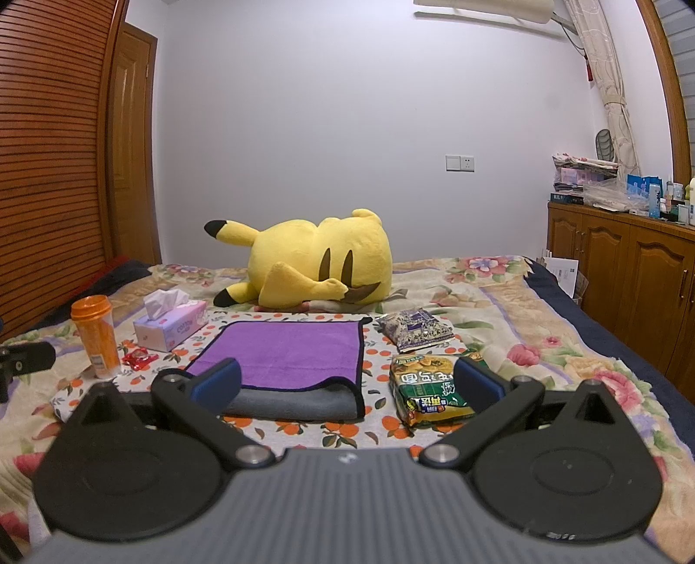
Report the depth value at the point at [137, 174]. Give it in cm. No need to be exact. Approximately 168 centimetres
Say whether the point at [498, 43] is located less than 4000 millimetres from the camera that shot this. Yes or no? Yes
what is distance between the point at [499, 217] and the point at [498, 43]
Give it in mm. Approximately 1168 millimetres
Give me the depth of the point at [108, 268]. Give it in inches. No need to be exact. Approximately 36 inches
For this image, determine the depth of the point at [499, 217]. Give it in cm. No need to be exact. Approximately 177 centimetres
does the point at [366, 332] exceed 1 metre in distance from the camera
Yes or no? No
